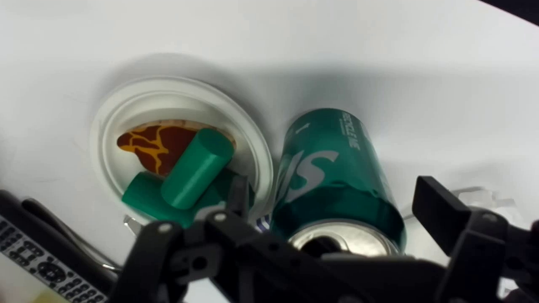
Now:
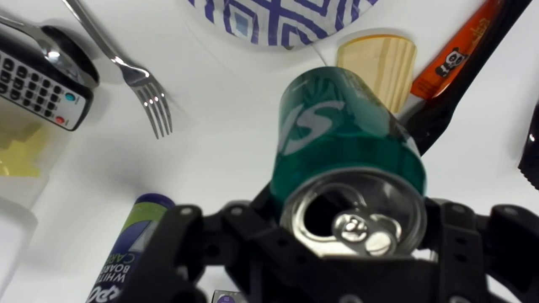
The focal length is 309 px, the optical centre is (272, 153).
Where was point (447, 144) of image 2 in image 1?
out of view
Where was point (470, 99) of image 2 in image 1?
out of view
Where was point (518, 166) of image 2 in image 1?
out of view
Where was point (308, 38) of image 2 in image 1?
out of view
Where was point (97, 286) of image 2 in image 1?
out of view
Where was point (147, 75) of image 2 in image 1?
out of view
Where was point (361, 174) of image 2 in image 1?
moved
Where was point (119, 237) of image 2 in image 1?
out of view
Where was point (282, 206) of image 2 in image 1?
moved
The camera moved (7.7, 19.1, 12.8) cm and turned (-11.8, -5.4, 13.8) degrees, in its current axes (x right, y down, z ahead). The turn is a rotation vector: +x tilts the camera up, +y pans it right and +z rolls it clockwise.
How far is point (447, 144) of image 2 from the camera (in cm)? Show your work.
In image 1: out of view, so can't triangulate
Estimated depth ~ 29.9 cm
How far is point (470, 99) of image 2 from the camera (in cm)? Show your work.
In image 1: out of view, so can't triangulate
Estimated depth ~ 26.6 cm
